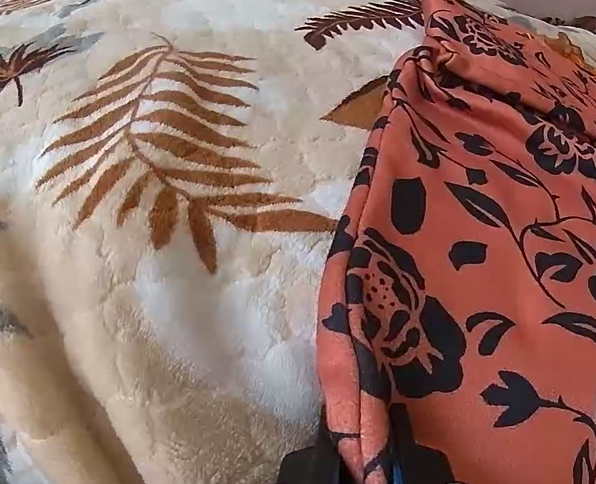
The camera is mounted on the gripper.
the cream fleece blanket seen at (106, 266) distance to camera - 116 mm
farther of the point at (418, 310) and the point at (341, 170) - the point at (341, 170)
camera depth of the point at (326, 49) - 251 mm
